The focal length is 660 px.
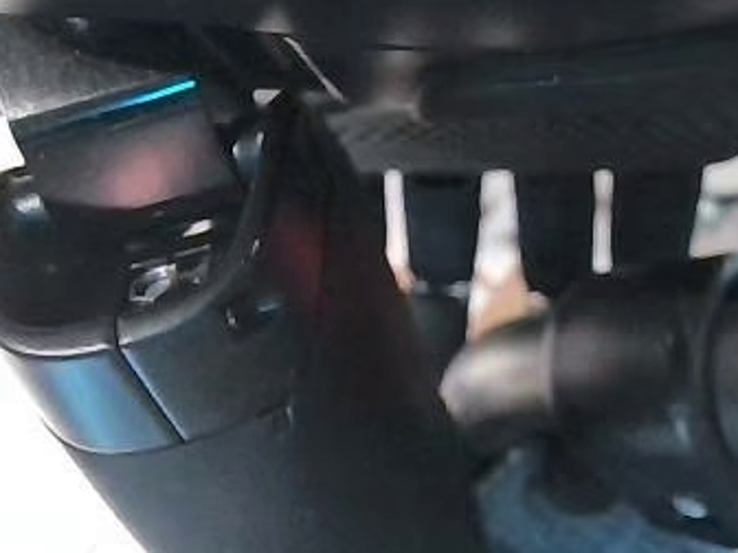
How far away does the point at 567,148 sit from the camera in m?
0.068

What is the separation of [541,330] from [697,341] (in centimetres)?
2.1

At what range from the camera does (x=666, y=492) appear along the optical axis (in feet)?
0.255

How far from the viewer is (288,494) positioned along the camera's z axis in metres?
0.063

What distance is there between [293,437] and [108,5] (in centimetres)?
3.5

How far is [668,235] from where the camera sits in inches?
4.38

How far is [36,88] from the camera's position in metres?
0.061

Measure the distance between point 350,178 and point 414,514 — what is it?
1.44 inches

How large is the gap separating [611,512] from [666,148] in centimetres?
7.1

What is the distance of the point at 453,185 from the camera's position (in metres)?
0.110

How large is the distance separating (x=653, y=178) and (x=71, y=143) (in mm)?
86

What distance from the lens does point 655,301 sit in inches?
3.17

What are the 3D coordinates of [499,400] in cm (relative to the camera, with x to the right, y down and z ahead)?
(1.8, 1.7, 9.0)

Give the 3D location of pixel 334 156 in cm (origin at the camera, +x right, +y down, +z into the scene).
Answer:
(-0.3, -1.1, 6.5)

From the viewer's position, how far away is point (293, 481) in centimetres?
6.3

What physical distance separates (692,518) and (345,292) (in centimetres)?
5.6

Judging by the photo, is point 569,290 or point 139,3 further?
point 569,290

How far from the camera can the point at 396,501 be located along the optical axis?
0.070m

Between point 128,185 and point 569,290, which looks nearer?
point 128,185

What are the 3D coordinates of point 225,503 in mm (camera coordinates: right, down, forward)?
(-14, 22, 64)
